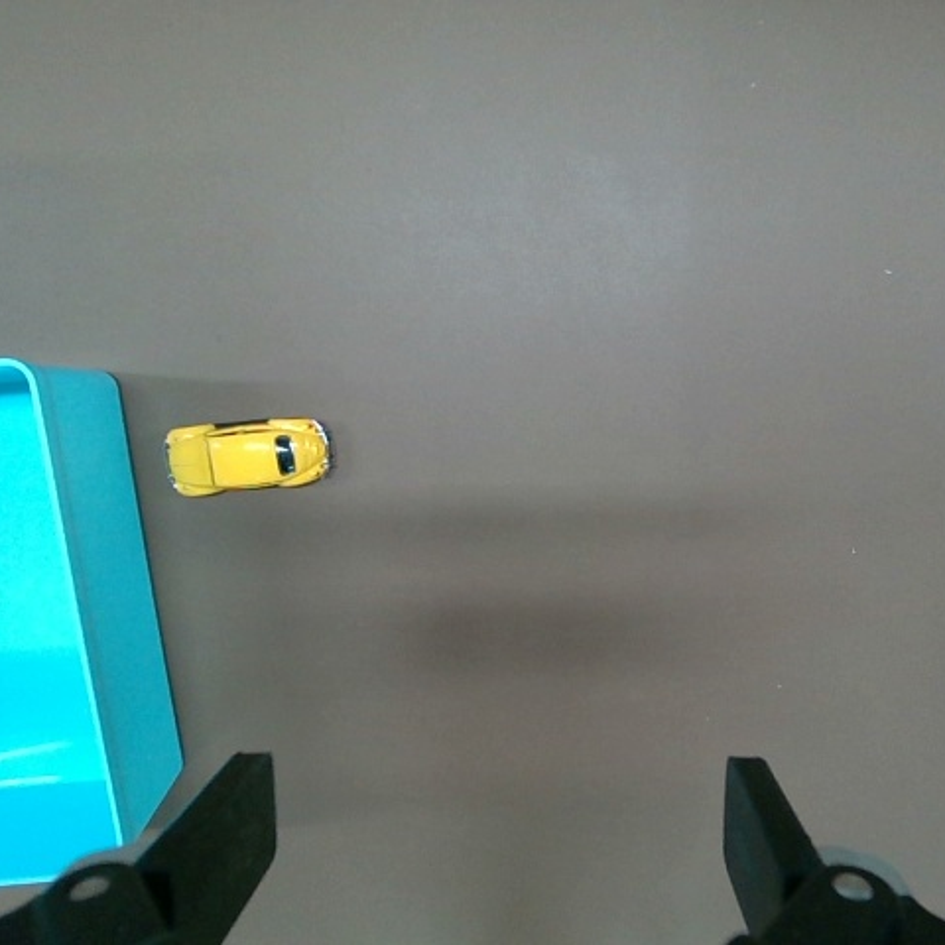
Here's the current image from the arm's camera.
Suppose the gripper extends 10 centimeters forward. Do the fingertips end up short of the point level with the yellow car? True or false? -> True
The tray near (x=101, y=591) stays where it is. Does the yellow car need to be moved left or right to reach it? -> Left
